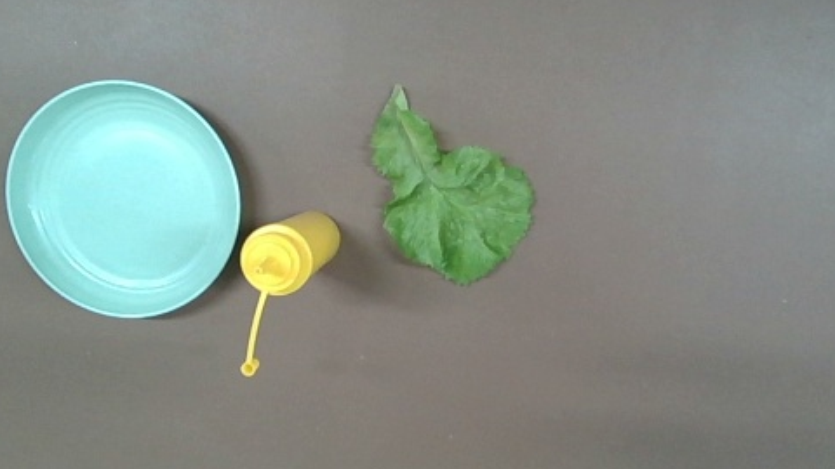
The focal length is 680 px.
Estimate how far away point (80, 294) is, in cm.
57.5
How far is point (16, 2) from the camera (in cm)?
56.0
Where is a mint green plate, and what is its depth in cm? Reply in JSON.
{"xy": [122, 191], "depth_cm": 57.6}
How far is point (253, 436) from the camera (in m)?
0.614
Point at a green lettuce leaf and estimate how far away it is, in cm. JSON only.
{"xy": [458, 209], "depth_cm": 56.4}
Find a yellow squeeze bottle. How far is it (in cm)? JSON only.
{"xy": [284, 252], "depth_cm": 43.2}
